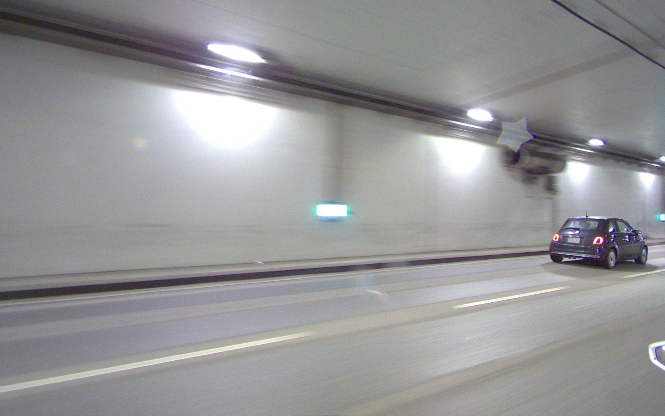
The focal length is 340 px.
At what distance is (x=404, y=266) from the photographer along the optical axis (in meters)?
9.44

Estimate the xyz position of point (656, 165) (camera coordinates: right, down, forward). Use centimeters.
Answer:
(2080, -282, 2208)

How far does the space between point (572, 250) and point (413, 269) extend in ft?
15.4

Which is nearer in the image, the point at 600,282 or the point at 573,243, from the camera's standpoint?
the point at 600,282

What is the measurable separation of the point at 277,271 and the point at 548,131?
45.6 feet

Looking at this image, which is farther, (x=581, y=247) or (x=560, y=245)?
(x=560, y=245)

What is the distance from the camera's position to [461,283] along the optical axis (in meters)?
7.34

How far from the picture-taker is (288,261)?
9062 mm

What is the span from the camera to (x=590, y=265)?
399 inches

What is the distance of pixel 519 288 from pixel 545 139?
1177 centimetres

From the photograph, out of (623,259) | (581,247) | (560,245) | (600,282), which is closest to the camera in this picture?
(600,282)

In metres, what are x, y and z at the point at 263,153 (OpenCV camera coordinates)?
(-1.85, -1.42, 8.85)

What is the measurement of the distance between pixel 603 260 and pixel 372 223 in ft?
24.8

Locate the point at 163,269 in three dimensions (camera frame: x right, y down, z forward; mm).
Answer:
(-3827, 1273, 7601)

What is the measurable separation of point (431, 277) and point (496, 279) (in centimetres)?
144

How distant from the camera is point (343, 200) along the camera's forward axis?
10108mm

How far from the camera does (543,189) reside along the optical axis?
15602 mm

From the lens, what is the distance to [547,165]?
14.5 meters

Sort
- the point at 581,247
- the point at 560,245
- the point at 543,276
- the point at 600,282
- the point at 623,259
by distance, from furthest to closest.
the point at 623,259, the point at 560,245, the point at 581,247, the point at 543,276, the point at 600,282

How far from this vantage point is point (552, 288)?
6.97 meters

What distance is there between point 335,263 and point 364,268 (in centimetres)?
78

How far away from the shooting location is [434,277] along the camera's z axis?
7937 mm

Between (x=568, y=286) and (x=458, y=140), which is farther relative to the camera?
(x=458, y=140)
